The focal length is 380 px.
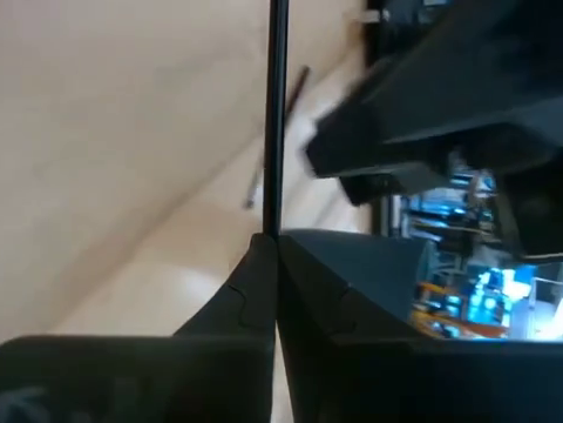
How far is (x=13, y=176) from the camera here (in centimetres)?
13.8

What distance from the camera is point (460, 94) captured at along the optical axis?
0.106 metres

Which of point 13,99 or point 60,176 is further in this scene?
point 60,176

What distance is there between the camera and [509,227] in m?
0.177

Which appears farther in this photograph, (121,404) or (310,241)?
(310,241)

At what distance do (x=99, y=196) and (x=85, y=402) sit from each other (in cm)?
15.8

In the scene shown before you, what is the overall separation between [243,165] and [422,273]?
15.6 centimetres

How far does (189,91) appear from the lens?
8.54 inches

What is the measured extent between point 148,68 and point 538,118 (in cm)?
16.6

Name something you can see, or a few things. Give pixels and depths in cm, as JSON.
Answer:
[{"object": "dark handle", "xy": [273, 217], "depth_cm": 11.1}]

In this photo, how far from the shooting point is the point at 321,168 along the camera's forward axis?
0.406ft

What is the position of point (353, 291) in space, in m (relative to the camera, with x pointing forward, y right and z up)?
(0.074, 0.013, -0.015)

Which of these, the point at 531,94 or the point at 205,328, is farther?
the point at 531,94

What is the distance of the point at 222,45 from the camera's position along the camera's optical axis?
235 millimetres

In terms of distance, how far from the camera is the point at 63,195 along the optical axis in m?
0.158

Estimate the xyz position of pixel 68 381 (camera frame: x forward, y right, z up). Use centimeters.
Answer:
(3.4, -2.0, -1.6)

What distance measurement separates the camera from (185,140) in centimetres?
22.1
